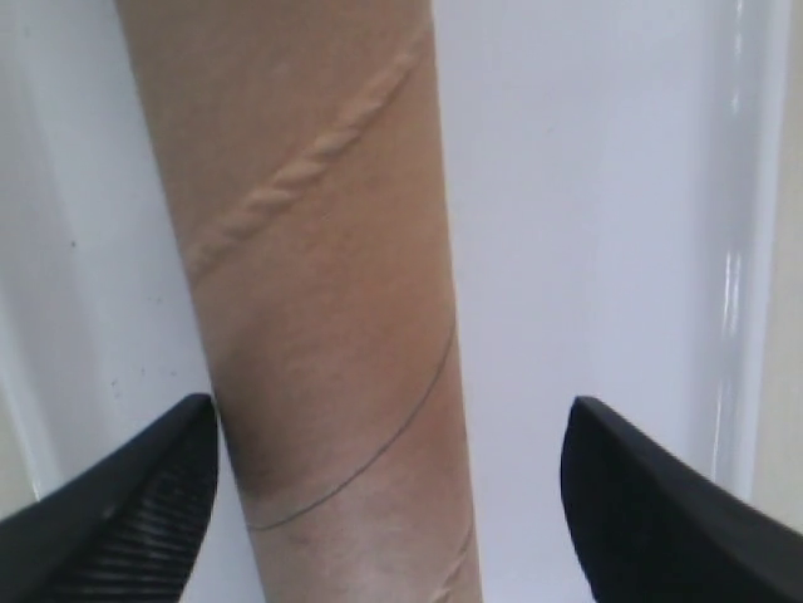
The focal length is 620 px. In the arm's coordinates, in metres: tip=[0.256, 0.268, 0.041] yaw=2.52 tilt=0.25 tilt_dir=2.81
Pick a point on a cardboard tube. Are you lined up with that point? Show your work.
Cardboard tube: at (291, 109)
Where the gripper would land: (396, 440)
Gap right in the image: about -0.019 m
Gap up in the image: about 0.061 m
Image right, in the arm's axes = (cos(yaw), sin(yaw)) = (cos(2.52), sin(2.52)) = (-0.813, 0.582)
Image up, in the arm's axes = (-sin(yaw), cos(yaw)) = (-0.582, -0.813)
Move = gap right * image right + gap up * image up = -0.019 * (-0.813, 0.582) + 0.061 * (-0.582, -0.813) = (-0.020, -0.061) m
Goal = tip + move = (0.256, 0.268) + (-0.020, -0.061) = (0.236, 0.207) m
Distance to move = sqrt((-0.020)^2 + (-0.061)^2) = 0.064 m
Lined up (within 0.02 m)? 0.064 >= 0.02, so no
